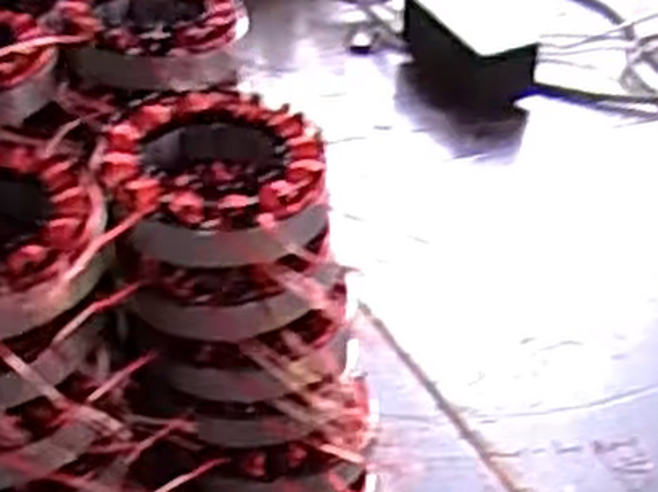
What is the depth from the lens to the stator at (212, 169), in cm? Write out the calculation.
Edges: (97, 176), (326, 176)
Actual span across the line of sight ≈ 8.6 cm
Span in pixels = 326 − 97 = 229 px
Focal length ≈ 1140 px
Distance = focal length × actual span / span in pixels = 1140 × 8.6 / 229 = 42.8 cm
